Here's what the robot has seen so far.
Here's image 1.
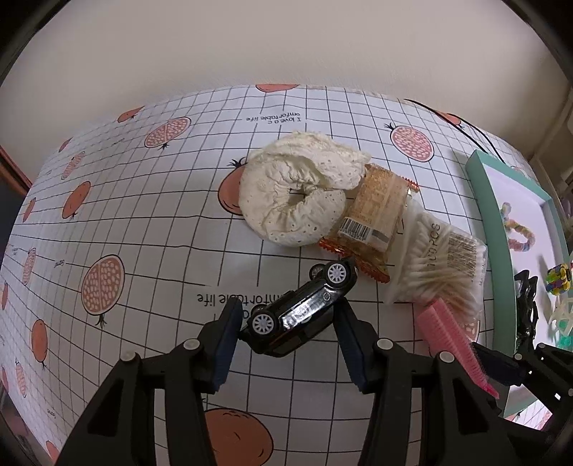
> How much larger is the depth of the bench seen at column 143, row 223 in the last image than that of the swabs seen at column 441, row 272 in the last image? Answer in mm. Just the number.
62
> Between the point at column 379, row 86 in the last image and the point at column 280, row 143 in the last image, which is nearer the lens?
point at column 280, row 143 in the last image
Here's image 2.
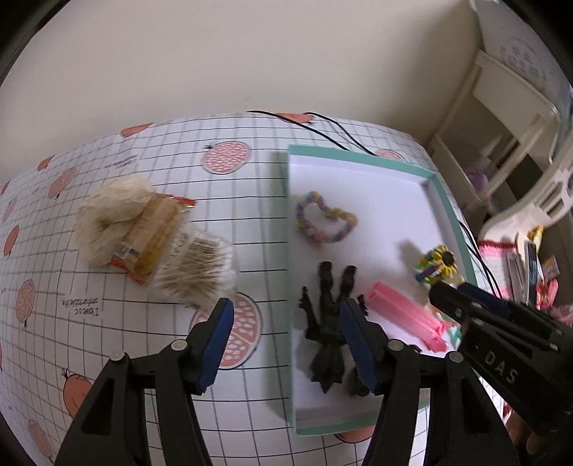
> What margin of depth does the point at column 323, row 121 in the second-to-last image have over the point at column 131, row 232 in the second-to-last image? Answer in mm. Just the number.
51
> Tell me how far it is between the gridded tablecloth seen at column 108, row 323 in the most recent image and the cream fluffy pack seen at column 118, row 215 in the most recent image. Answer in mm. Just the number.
108
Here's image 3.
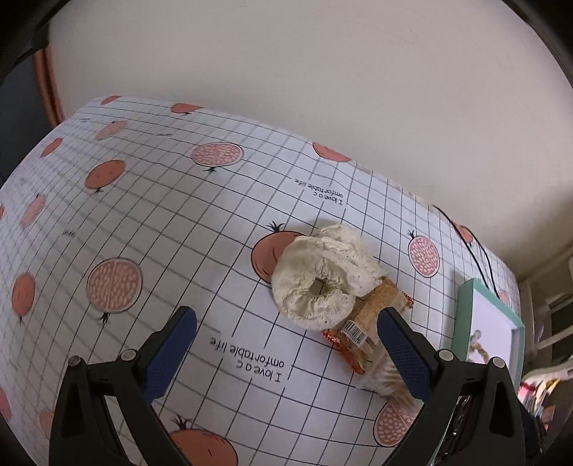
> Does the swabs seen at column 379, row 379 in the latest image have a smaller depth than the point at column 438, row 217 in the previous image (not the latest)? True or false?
True
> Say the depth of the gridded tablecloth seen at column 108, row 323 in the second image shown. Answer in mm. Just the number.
154
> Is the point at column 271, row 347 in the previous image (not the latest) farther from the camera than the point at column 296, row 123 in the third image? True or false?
False
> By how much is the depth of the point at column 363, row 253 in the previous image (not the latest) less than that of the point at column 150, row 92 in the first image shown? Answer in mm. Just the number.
72
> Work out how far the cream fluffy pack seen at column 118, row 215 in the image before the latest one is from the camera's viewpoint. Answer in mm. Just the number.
173
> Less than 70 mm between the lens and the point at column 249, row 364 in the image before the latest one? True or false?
False
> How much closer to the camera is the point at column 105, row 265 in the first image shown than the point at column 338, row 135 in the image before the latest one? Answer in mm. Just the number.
157
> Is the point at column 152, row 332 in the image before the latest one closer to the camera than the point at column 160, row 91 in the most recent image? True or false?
True
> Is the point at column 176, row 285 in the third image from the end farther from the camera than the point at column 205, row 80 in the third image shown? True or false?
False
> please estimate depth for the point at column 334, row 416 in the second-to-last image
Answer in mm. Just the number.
145
